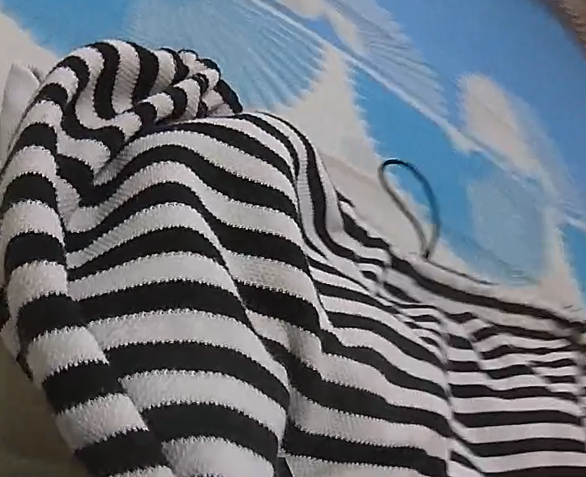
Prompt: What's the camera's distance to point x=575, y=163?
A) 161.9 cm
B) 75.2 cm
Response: B

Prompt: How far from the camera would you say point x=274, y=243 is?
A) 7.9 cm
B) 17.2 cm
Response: B

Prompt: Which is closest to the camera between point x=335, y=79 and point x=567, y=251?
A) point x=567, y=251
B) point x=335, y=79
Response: B

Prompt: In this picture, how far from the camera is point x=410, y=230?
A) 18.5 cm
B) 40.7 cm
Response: B

